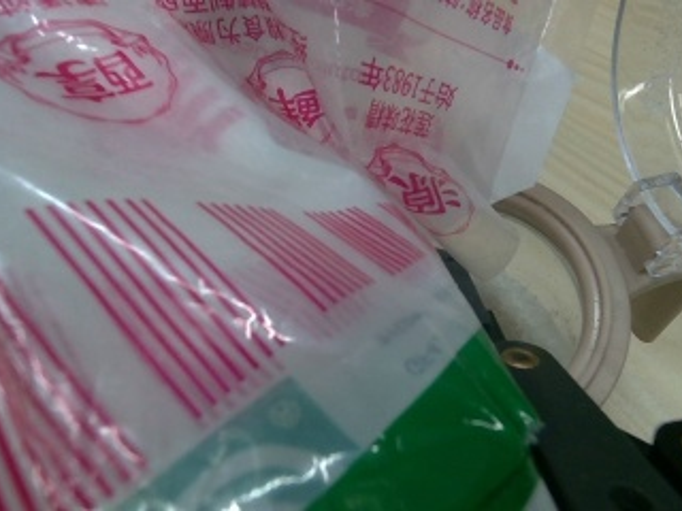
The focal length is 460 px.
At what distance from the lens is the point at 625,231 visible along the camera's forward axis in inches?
4.25

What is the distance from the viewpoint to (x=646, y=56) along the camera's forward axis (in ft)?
0.31

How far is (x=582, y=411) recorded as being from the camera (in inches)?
2.57

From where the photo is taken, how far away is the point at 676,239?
9.2 cm

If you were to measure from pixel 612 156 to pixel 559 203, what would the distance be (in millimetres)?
143

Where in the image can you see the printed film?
(188, 243)

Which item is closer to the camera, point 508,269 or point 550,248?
point 550,248

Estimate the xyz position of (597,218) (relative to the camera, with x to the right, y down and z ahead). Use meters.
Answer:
(0.123, -0.018, 0.212)

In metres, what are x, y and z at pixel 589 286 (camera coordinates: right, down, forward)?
(0.060, 0.007, 0.107)

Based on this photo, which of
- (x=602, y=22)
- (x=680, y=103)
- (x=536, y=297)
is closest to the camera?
(x=536, y=297)

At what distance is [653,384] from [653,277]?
0.09 metres

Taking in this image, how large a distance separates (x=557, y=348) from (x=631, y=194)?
103 millimetres

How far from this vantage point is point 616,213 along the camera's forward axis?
0.360 ft

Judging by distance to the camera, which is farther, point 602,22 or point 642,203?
point 602,22

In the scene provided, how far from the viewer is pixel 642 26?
0.301 ft

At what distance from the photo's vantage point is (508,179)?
0.12m

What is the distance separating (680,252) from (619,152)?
0.16m

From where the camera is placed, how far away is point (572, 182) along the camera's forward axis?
0.23m
